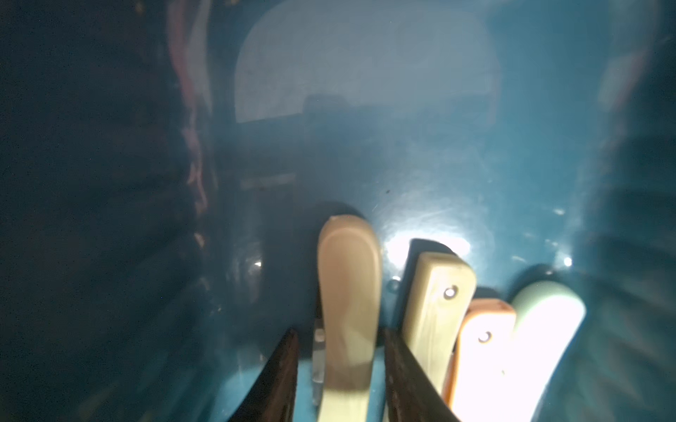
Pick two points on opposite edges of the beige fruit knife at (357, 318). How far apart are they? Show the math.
Actual span ≈ 1.9 cm
Endpoints: (323, 318), (378, 318)
Apparent span = 378 - 323 = 55 px
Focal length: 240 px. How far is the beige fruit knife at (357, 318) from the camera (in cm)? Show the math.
Distance from the camera = focal length * actual span / apparent span = 240 * 1.9 / 55 = 8.3 cm
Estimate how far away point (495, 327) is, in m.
0.09
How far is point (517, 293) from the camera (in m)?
0.09
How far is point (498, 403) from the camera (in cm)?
9.8
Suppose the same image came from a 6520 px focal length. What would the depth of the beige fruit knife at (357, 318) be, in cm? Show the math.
Distance from the camera = focal length * actual span / apparent span = 6520 * 1.9 / 55 = 225.2 cm
